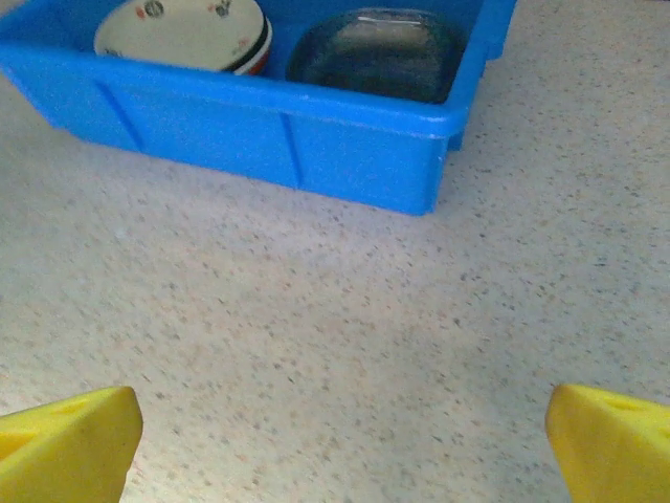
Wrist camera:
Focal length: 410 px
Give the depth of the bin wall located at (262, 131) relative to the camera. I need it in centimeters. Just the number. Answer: 26.8
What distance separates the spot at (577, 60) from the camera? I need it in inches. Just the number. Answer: 14.7
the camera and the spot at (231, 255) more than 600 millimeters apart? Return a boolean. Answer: false
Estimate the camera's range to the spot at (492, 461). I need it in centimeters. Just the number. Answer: 20.4
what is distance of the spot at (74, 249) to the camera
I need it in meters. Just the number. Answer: 0.307
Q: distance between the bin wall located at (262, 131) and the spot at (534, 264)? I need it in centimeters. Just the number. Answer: 19.6
